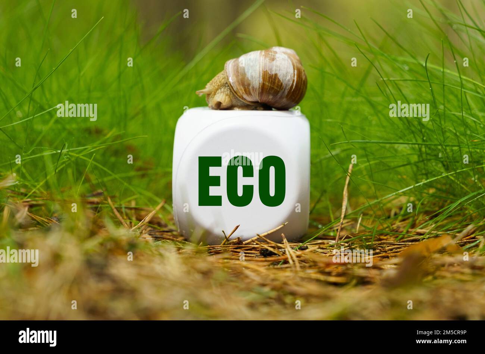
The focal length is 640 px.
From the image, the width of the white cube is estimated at 2.0 in.
